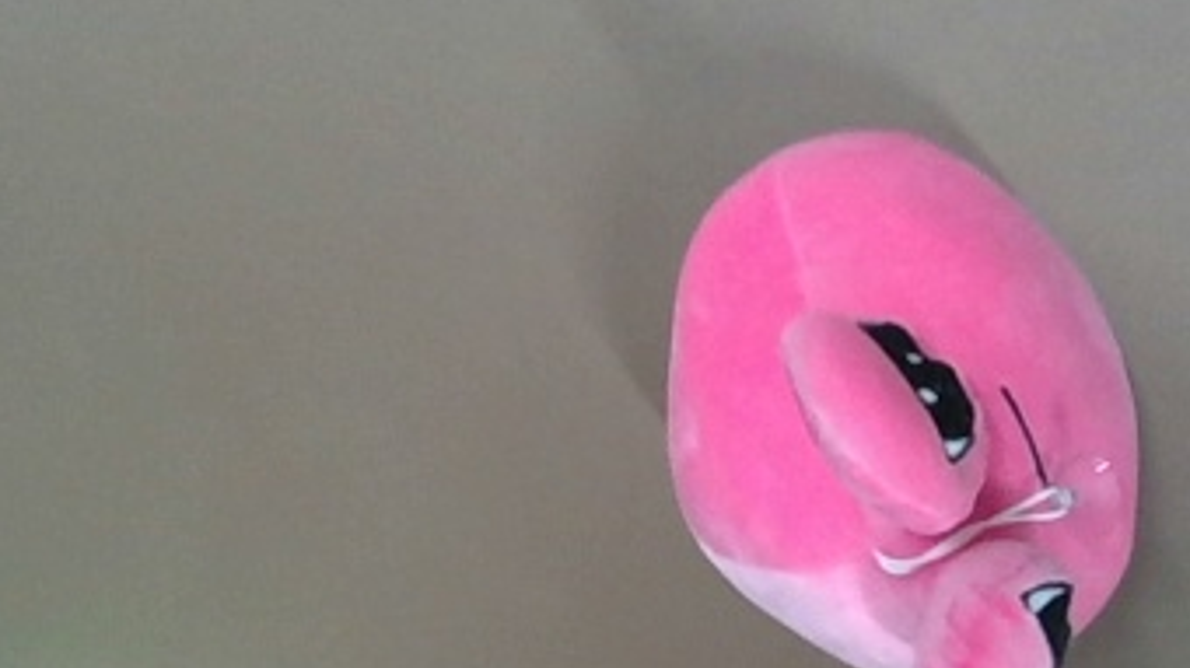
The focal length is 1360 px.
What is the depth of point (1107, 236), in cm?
47.6
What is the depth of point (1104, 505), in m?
0.41
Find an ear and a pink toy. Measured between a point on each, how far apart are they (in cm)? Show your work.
Ear: pixel (992, 634), depth ≈ 34.1 cm
Pink toy: pixel (897, 379), depth ≈ 33.5 cm
Offset across the image ≈ 6.8 cm
Depth offset = 34.1 - 33.5 = 0.6 cm
Total distance = √(offset across the image² + depth offset²) = √(6.8² + 0.6²) = 6.8 cm
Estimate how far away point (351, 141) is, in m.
0.53
